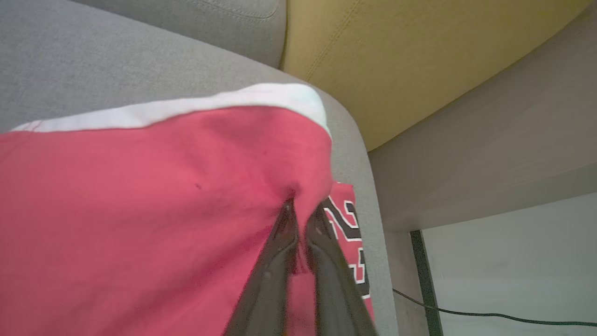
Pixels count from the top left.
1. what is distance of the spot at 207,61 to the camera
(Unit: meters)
about 0.240 m
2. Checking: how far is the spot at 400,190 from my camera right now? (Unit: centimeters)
about 55.8 cm
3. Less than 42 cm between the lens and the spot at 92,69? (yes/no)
yes
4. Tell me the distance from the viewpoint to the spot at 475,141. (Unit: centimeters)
about 40.7 cm
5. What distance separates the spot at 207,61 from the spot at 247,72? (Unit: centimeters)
about 4.5 cm
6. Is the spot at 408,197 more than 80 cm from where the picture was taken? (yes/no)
no
